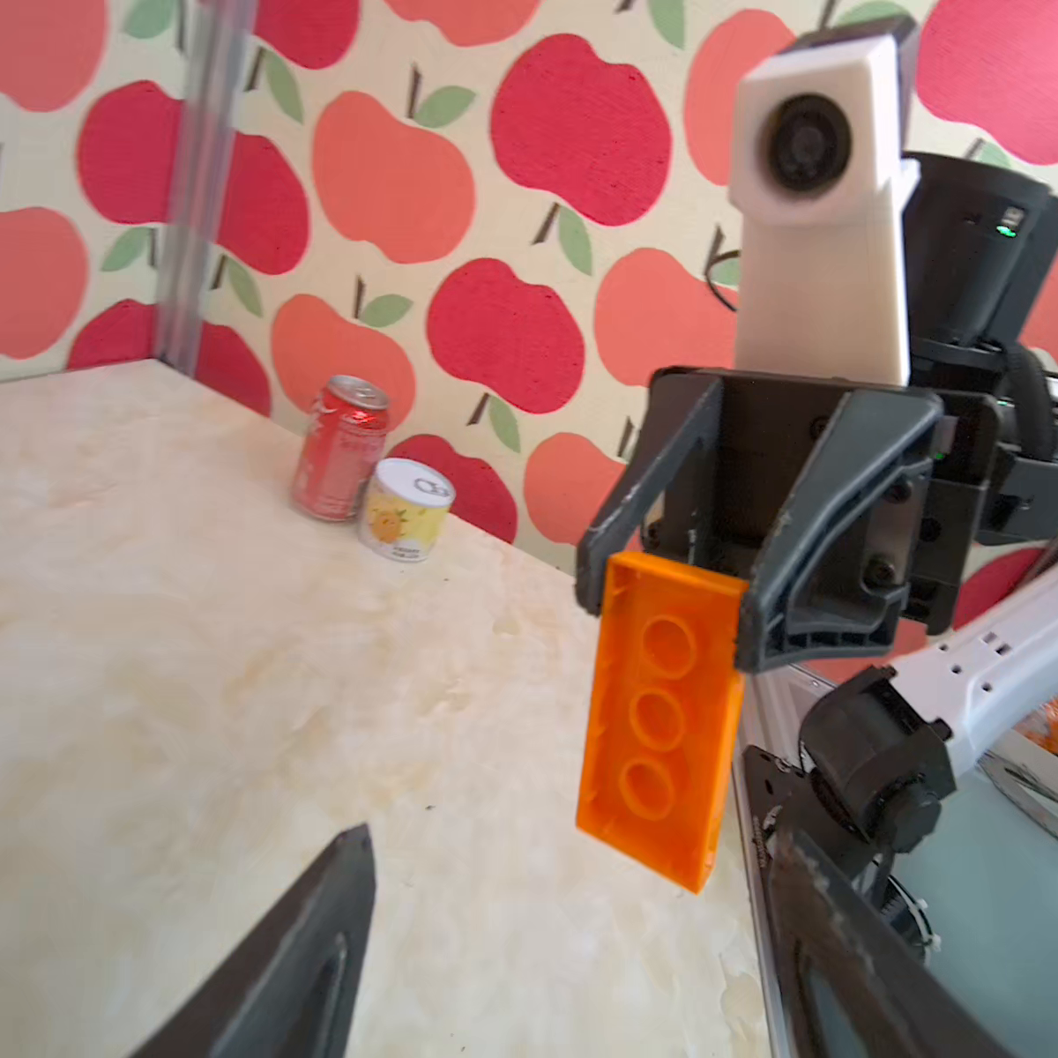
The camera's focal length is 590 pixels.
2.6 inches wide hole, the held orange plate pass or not Yes
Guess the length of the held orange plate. around 2 inches
